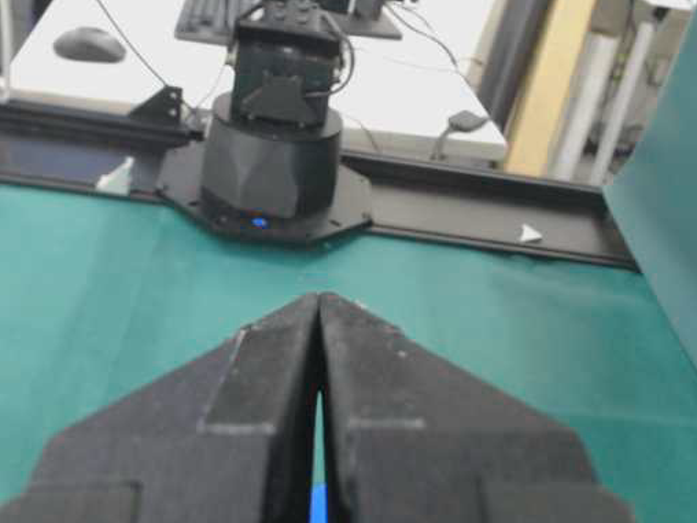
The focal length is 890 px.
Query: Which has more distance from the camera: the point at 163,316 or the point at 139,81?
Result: point at 139,81
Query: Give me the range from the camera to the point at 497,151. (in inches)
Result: 42.7
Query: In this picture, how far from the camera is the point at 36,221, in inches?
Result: 27.6
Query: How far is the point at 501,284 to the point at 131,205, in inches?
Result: 12.5
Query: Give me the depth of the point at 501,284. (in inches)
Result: 29.2
